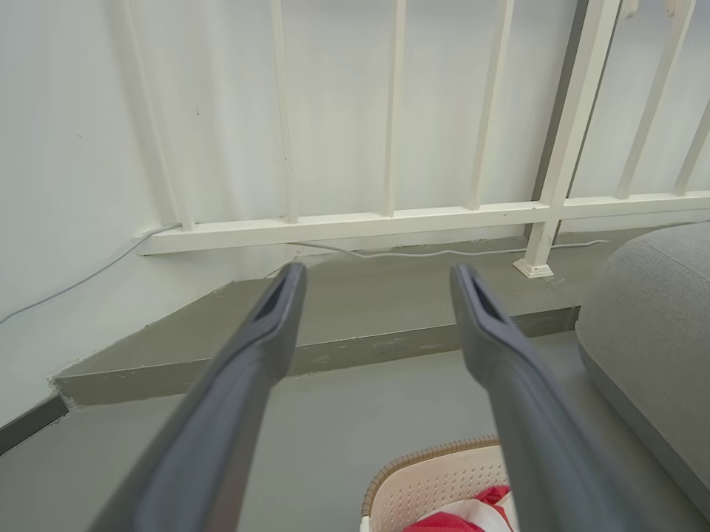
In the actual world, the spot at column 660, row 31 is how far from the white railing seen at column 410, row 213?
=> approx. 76.5 cm
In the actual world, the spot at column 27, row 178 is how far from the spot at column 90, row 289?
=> approx. 20.1 cm
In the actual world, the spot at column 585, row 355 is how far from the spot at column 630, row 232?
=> approx. 70.0 cm
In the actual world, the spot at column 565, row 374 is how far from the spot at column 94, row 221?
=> approx. 88.9 cm
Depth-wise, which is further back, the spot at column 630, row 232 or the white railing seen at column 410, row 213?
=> the spot at column 630, row 232
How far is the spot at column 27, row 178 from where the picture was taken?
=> approx. 48.9 cm
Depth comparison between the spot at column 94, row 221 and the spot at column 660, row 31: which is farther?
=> the spot at column 660, row 31
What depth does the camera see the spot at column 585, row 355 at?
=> approx. 63.9 cm
